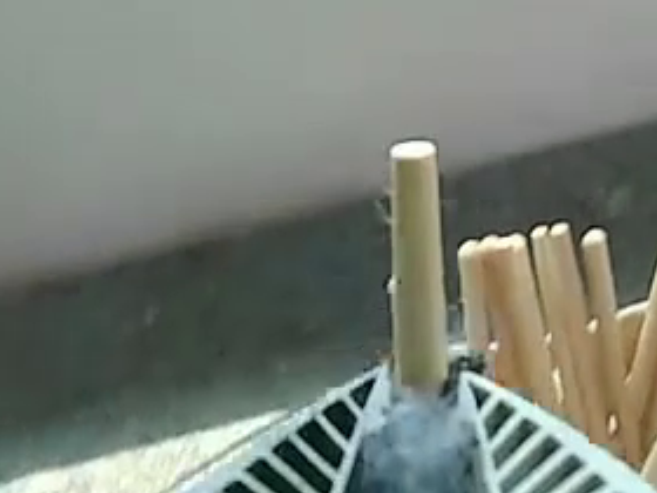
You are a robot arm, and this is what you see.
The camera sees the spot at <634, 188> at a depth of 0.507 meters.
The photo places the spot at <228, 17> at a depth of 0.440 meters.
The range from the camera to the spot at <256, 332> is 0.495 meters.
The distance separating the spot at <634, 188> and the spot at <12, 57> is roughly 0.288 meters.
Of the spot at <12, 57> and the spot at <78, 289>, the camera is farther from the spot at <78, 289>.
